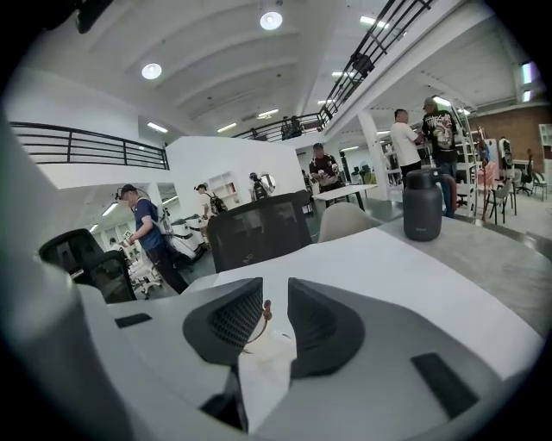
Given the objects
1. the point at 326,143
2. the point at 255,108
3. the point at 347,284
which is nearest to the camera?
the point at 347,284

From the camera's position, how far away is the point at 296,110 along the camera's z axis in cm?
657.9

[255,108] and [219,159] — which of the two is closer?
[219,159]

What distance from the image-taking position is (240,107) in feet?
17.89

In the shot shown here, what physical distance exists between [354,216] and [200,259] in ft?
10.63

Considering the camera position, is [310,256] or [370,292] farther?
[310,256]

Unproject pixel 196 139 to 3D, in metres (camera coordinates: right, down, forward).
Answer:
(-2.386, -2.327, 3.191)

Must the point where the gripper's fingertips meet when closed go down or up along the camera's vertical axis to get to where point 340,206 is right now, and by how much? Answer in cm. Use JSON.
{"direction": "up", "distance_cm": 12.6}

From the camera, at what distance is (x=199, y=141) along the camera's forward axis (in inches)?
125.93

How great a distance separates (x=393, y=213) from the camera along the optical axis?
2.17 m

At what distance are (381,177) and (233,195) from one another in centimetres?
384.2

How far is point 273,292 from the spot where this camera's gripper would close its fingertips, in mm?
277

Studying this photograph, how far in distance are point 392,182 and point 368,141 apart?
1202 mm

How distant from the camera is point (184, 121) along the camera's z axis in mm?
4604

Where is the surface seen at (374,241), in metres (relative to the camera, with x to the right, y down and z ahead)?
(0.344, 0.084, 0.388)

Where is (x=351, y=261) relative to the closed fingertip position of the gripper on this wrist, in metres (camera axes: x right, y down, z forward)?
(0.233, 0.079, 0.243)

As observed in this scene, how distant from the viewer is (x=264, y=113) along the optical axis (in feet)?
20.50

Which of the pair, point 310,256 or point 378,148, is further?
point 378,148

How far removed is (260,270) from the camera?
0.46 meters

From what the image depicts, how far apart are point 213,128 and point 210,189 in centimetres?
583.3

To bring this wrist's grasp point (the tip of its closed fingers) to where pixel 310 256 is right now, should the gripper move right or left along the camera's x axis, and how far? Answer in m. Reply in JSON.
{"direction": "right", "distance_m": 0.132}

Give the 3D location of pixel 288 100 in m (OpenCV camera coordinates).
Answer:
(0.666, -6.355, 5.609)

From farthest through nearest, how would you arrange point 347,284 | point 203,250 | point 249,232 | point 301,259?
point 203,250 > point 249,232 > point 301,259 > point 347,284

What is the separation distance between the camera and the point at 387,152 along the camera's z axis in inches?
83.75

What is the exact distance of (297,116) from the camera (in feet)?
14.46

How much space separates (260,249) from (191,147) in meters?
4.29

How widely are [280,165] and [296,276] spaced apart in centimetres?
340.5
